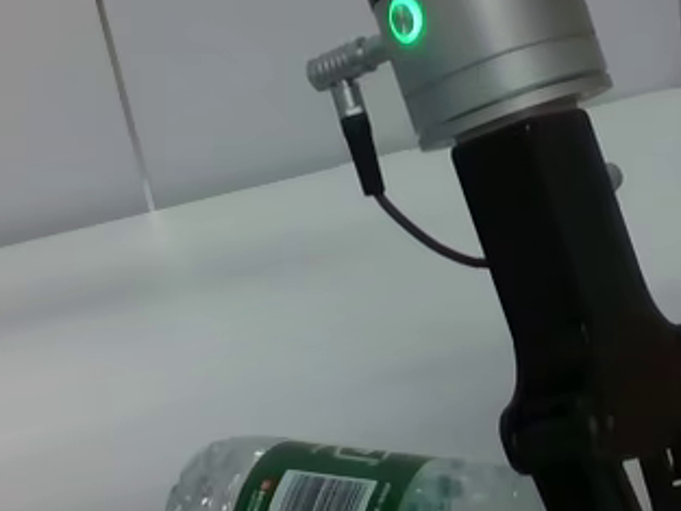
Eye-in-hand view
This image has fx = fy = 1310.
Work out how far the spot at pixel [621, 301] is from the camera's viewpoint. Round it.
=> Roughly 33 centimetres.
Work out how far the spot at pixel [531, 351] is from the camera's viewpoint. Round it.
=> Roughly 34 centimetres.
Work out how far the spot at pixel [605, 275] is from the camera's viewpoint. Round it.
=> Roughly 33 centimetres.
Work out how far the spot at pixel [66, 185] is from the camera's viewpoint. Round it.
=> Roughly 91 centimetres.
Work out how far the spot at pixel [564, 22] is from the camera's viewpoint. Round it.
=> Roughly 33 centimetres.
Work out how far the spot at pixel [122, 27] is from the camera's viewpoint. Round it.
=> Roughly 88 centimetres.
